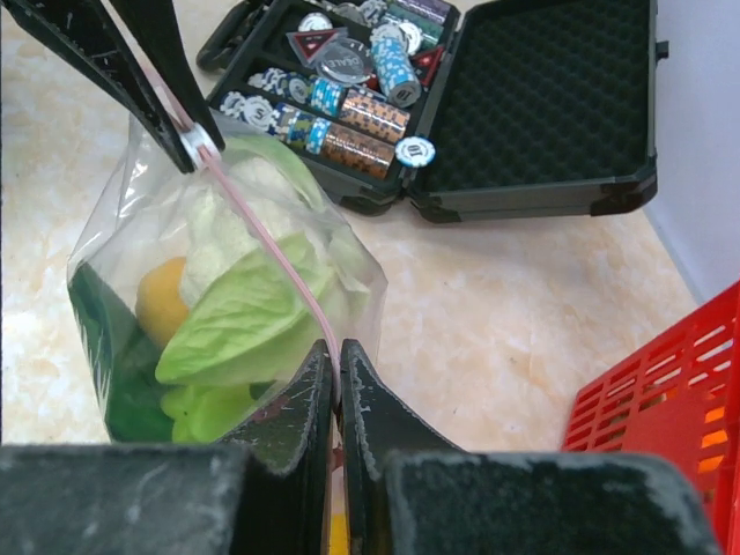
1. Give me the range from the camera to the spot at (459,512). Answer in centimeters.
Close to 3 centimeters.
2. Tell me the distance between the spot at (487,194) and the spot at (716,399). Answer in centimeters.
Roughly 23 centimeters.
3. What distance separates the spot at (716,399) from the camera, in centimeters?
Its depth is about 29 centimeters.
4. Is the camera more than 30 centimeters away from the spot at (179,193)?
No
